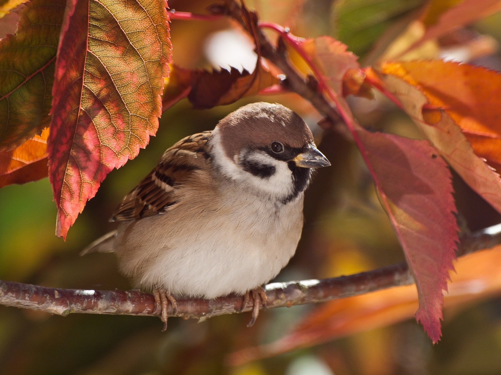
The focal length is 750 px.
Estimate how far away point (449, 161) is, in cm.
18.0
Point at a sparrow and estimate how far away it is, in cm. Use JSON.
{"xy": [218, 210], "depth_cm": 22.0}
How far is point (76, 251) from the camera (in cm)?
24.5
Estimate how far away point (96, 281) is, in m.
0.242
